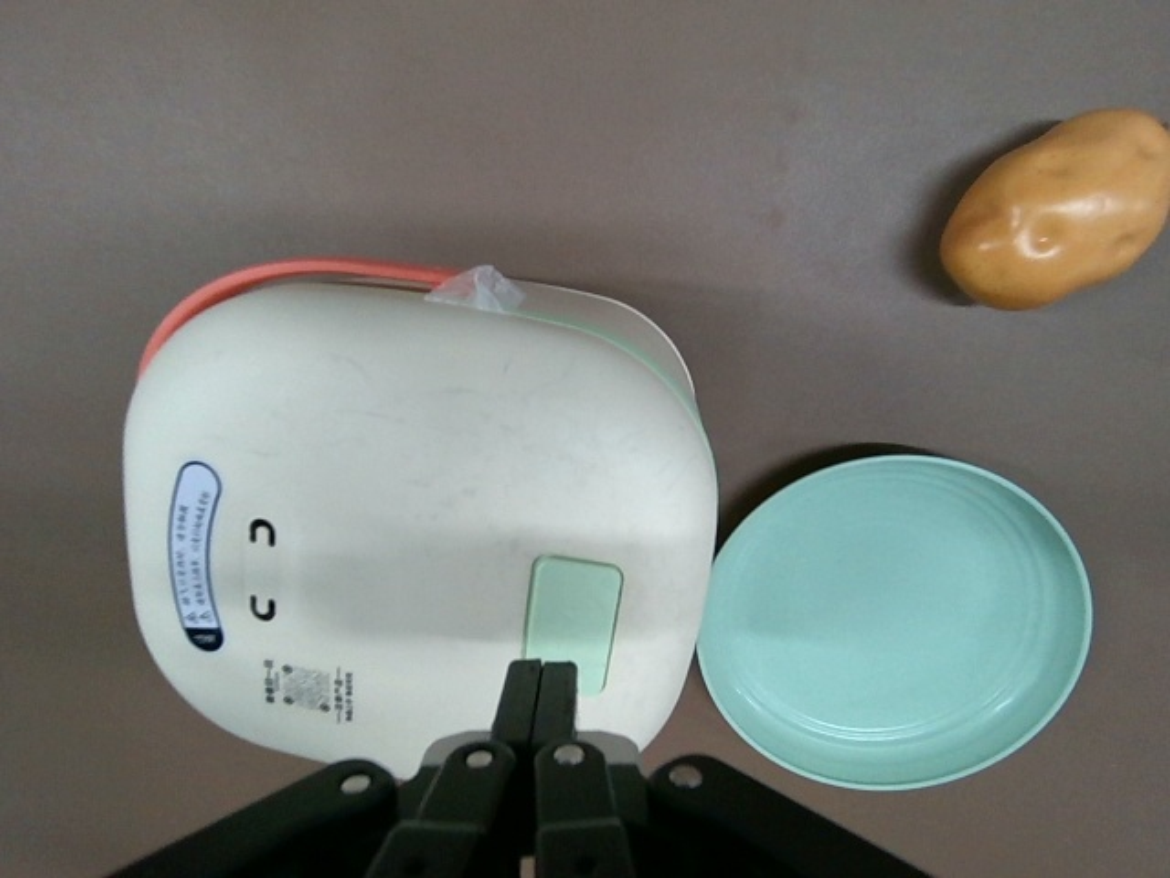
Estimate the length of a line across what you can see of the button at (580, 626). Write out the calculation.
Real span ~ 2.5 cm
Opposite edges: (527, 618), (612, 632)
Apparent span = sqrt((612 - 527)**2 + (632 - 618)**2) = 86 px
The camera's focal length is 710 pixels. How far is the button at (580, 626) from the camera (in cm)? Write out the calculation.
Distance = focal length * real span / apparent span = 710 * 2.5 / 86 = 20.6 cm
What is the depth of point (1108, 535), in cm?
36.4
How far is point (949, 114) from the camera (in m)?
0.319
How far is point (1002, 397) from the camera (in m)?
0.351
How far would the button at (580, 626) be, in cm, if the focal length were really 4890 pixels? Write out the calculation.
Distance = focal length * real span / apparent span = 4890 * 2.5 / 86 = 142.2 cm
